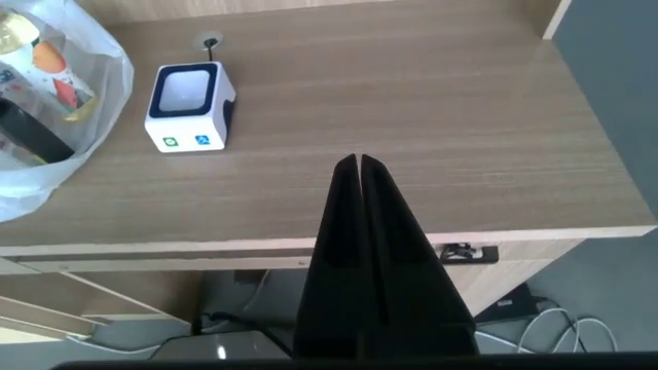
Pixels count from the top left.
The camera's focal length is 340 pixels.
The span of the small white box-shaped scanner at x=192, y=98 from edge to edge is 112 mm.
